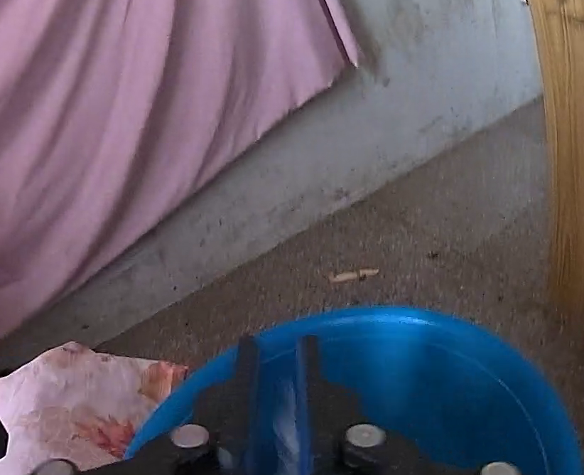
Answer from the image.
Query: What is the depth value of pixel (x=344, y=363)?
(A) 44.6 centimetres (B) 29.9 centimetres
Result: B
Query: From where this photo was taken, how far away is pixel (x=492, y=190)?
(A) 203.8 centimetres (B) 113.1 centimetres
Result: B
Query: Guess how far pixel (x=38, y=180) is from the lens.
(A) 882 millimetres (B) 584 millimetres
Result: A
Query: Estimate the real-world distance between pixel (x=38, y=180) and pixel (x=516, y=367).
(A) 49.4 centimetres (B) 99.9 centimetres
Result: B
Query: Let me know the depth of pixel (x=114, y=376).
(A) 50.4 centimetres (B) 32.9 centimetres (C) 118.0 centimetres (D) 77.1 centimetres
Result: B
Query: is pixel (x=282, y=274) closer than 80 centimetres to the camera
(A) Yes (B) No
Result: B
